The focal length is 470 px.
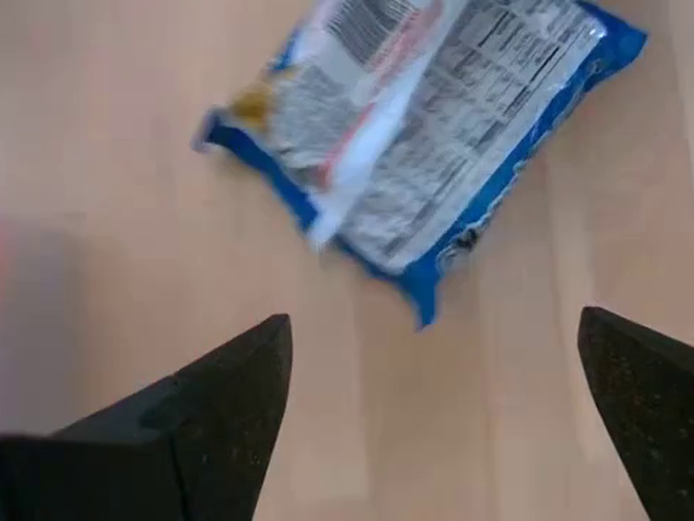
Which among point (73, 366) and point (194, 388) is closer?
point (194, 388)

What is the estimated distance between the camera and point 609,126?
197mm

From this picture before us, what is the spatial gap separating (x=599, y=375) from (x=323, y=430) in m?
0.129

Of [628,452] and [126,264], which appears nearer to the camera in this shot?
[628,452]

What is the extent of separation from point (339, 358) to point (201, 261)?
72 mm

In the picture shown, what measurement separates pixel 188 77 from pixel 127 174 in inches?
2.01

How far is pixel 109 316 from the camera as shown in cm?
20.8

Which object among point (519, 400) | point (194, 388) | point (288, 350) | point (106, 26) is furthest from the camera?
point (106, 26)

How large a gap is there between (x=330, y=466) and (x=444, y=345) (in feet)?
0.223

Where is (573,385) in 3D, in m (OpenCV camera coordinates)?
(0.093, 0.052, 0.185)

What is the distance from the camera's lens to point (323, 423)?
19.5 centimetres

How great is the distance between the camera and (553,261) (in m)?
0.192

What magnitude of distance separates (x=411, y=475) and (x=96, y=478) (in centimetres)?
16.2

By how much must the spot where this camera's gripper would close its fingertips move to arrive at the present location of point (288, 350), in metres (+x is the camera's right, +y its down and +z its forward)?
(-0.033, 0.001, -0.002)

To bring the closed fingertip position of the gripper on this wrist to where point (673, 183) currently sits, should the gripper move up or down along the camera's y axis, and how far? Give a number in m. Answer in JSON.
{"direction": "up", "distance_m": 0.052}

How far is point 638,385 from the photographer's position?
0.078 metres

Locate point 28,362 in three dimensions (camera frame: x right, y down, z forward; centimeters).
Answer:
(-13.5, 4.3, 20.9)

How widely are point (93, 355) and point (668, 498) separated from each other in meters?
0.209

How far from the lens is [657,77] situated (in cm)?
19.7

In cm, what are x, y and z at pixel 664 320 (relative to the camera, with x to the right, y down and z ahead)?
(13.3, 2.5, 18.4)

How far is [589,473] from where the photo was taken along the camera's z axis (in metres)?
0.181

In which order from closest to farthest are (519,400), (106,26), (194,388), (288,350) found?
(194,388)
(288,350)
(519,400)
(106,26)

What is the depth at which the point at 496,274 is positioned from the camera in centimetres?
19.4

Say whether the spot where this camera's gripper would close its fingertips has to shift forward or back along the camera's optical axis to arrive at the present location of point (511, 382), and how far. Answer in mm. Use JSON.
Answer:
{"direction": "forward", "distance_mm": 81}

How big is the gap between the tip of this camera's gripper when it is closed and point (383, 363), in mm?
91

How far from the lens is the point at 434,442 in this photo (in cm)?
18.9

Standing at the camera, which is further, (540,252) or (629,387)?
(540,252)
